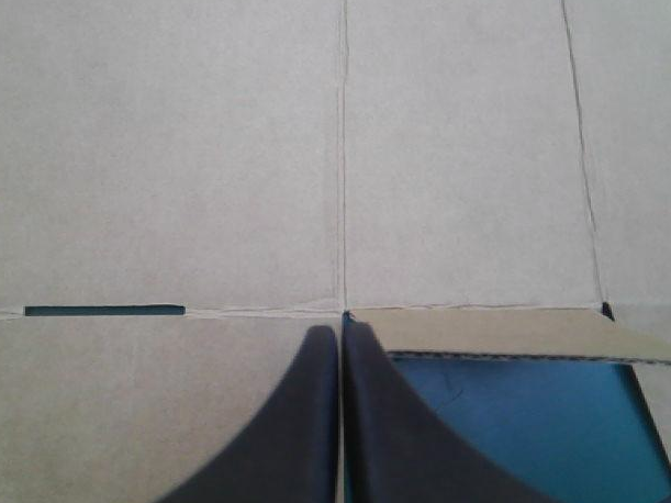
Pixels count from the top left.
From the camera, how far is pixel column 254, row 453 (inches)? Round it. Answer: The camera is 3in from pixel column 254, row 453.
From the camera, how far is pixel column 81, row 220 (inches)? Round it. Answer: The camera is 9in from pixel column 81, row 220.
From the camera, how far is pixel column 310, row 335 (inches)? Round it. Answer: The camera is 4in from pixel column 310, row 335.
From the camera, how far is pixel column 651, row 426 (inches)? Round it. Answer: The camera is 9in from pixel column 651, row 426.
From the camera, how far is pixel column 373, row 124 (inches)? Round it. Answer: The camera is 10in from pixel column 373, row 124.
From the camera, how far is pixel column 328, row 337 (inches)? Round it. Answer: The camera is 4in from pixel column 328, row 337.
